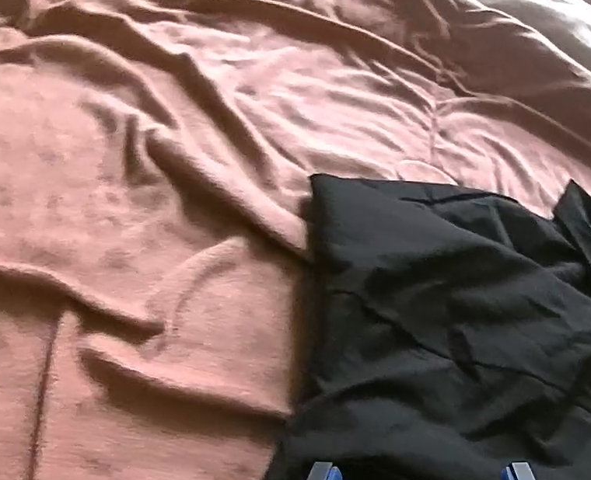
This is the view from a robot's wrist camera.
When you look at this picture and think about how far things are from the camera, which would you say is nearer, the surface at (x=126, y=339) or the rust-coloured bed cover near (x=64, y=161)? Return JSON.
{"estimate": "surface at (x=126, y=339)"}
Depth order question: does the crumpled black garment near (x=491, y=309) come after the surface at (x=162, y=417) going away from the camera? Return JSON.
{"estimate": true}
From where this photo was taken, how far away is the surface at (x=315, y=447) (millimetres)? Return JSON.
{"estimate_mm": 151}
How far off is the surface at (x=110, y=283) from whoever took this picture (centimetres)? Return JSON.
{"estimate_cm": 20.3}
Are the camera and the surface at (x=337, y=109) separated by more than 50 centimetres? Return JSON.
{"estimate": false}
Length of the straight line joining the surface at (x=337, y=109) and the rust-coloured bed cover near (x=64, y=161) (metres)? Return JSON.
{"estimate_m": 0.213}
